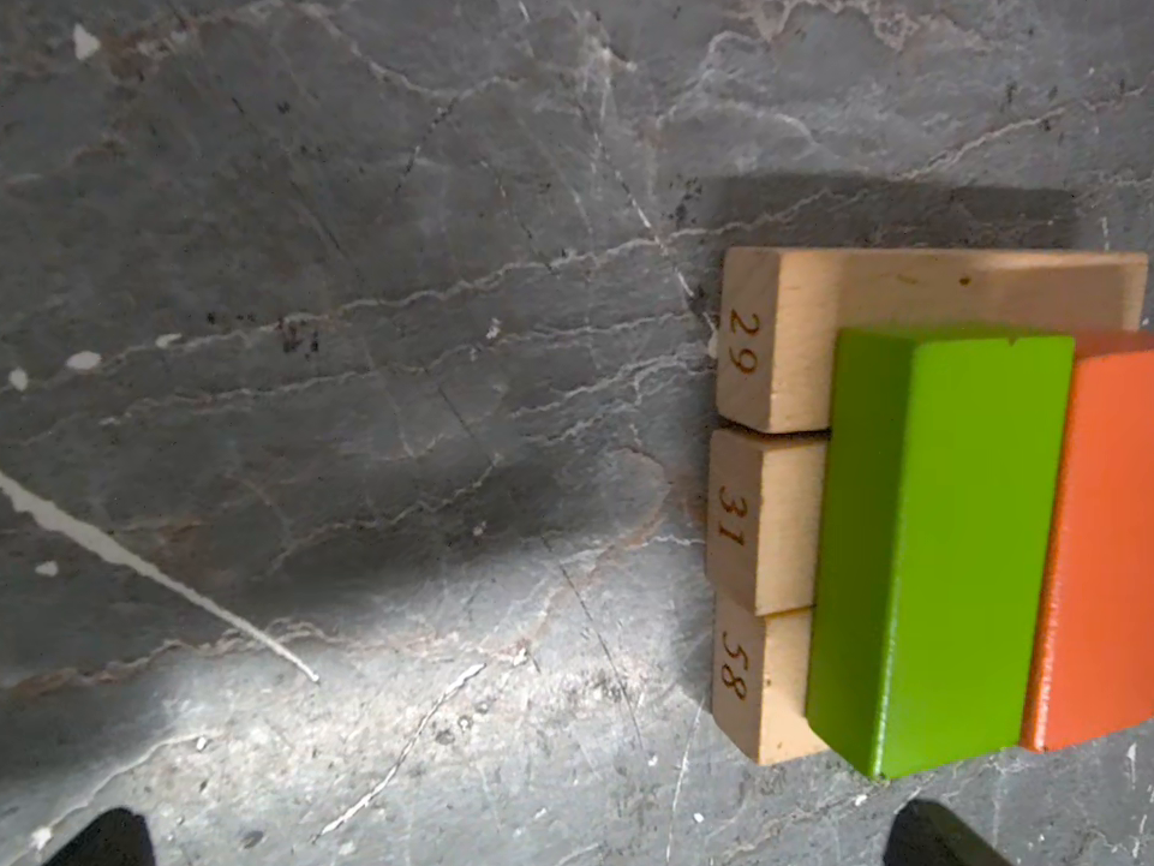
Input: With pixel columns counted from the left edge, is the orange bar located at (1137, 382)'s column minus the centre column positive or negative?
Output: Positive
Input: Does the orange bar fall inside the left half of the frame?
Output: No
